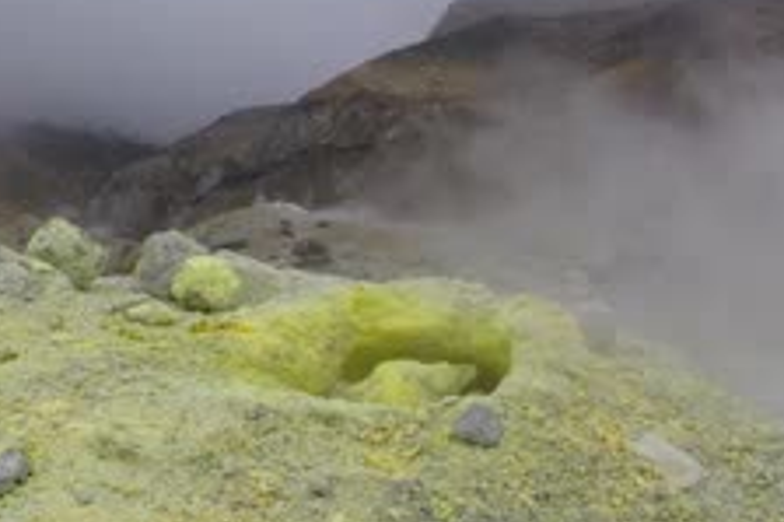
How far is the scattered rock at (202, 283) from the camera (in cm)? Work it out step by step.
Opposite edges: (169, 283), (244, 283)
Real size ≈ 32.6 cm
Size in pixels = 244 - 169 = 75 px
Focal length ≈ 1260 px
Depth = focal length * real size / size in pixels = 1260 * 32.6 / 75 = 547.7 cm
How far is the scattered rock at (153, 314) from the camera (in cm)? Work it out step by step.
Opposite edges: (121, 309), (185, 321)
Real size ≈ 25.7 cm
Size in pixels = sqrt((185 - 121)^2 + (321 - 309)^2) = 65 px
Depth = focal length * real size / size in pixels = 1260 * 25.7 / 65 = 498.2 cm
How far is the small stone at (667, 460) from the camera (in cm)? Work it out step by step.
Opposite edges: (638, 435), (697, 484)
Real size ≈ 26.0 cm
Size in pixels = sqrt((697 - 638)^2 + (484 - 435)^2) = 77 px
Depth = focal length * real size / size in pixels = 1260 * 26.0 / 77 = 425.5 cm
